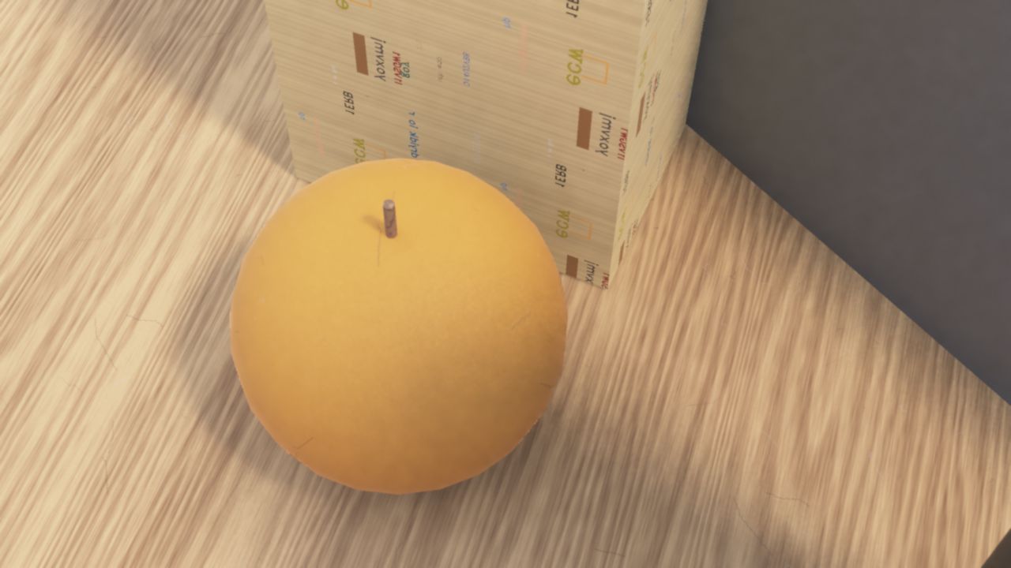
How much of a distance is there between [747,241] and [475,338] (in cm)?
11.8

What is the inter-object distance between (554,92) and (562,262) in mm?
64

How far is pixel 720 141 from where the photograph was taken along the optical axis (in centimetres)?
38.9

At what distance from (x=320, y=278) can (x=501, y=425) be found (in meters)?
0.050

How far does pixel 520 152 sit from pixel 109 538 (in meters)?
0.133

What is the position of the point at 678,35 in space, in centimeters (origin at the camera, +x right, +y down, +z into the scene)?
(4.2, -6.0, 33.2)

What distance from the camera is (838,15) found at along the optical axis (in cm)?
32.1

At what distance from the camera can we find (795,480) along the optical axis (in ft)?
1.098

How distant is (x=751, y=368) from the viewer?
1.156ft

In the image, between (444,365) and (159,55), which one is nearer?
(444,365)

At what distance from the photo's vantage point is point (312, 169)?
37.8 centimetres

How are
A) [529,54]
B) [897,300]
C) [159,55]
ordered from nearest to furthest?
[529,54]
[897,300]
[159,55]

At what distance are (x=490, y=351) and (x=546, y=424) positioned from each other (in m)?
0.062

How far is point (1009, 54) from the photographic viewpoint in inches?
11.22

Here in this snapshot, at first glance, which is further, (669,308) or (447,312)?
(669,308)

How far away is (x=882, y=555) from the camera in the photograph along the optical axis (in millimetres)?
324

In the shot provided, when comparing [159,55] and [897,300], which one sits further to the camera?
[159,55]

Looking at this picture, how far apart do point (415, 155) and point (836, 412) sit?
4.89 inches

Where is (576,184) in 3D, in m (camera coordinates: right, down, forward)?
(0.017, -0.024, 0.335)

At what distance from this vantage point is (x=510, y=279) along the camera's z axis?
29.1cm

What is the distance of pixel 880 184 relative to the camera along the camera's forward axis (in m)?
0.342

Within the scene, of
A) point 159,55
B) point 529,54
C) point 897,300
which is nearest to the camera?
point 529,54

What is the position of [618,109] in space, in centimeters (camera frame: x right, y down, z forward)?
(2.5, -3.9, 30.7)
